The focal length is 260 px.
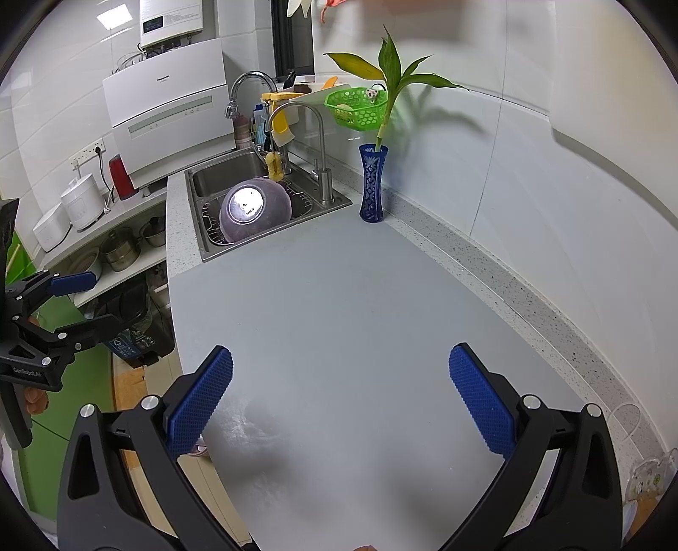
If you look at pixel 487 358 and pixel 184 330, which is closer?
pixel 487 358

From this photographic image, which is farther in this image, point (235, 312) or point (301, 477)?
point (235, 312)

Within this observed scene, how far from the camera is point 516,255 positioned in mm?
366

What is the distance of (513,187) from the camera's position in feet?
1.06

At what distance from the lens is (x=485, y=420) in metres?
0.07

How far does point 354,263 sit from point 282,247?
0.16 meters

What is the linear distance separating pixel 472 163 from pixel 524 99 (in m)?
0.16

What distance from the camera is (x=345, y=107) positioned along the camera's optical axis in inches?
17.86

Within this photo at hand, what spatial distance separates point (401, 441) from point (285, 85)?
0.92m

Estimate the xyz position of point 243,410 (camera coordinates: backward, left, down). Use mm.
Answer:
(-303, 130, 184)

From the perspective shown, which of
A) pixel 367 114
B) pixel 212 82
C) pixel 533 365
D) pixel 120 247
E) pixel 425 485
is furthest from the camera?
pixel 120 247

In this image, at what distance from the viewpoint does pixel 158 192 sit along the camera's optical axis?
979 millimetres

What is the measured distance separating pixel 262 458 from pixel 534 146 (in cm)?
55.5

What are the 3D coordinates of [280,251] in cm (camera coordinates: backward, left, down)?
(-53.3, 12.2, -4.8)

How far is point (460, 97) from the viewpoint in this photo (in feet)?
1.06

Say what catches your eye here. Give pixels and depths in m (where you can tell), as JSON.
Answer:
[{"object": "blue vase", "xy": [372, 186], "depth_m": 0.535}, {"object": "green basket", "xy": [358, 108]}, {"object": "grey desk", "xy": [381, 296], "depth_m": 0.438}, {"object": "sink", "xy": [220, 178], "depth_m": 1.055}]

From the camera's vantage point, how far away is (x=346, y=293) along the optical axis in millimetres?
446

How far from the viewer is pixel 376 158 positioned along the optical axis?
48.1 cm
